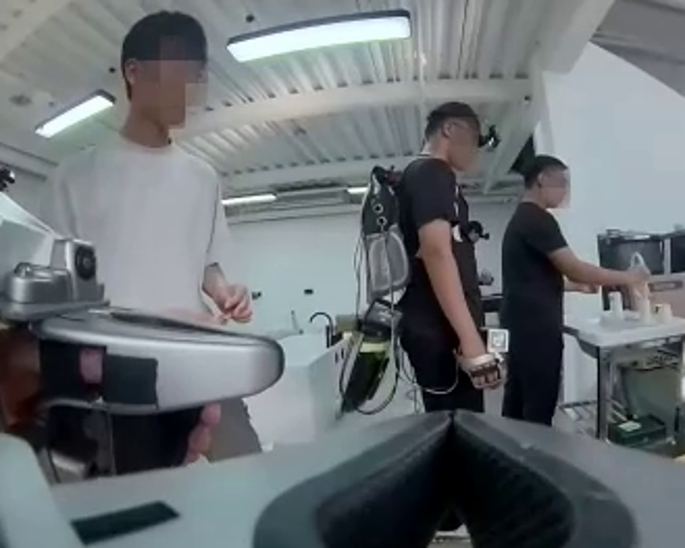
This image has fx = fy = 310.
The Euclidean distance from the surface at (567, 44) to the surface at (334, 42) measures 155 cm.
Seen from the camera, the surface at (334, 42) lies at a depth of 171 cm.
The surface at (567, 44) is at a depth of 143 cm.
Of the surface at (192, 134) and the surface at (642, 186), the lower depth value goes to the surface at (642, 186).
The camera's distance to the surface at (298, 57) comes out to 231 cm.
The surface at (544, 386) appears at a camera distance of 115 cm.
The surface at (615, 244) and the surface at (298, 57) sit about 294 cm from each other.
